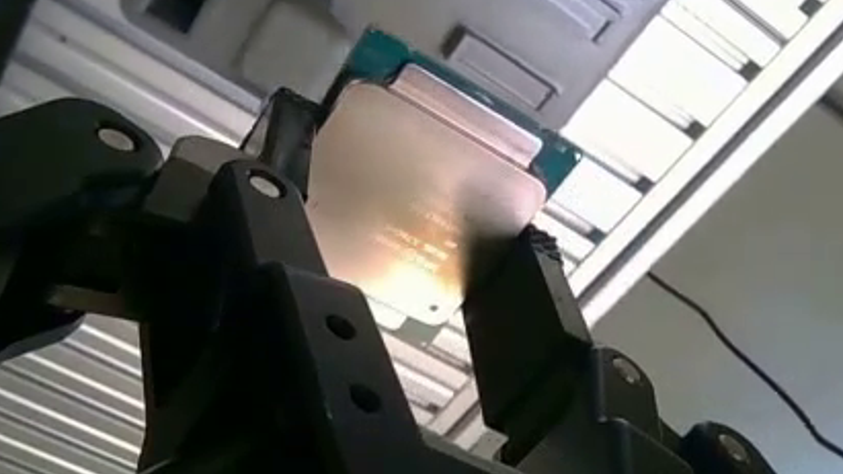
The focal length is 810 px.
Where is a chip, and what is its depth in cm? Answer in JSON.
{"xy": [415, 195], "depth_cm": 14.2}
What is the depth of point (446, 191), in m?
0.142
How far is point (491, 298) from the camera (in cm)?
14.7
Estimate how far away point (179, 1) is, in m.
0.359
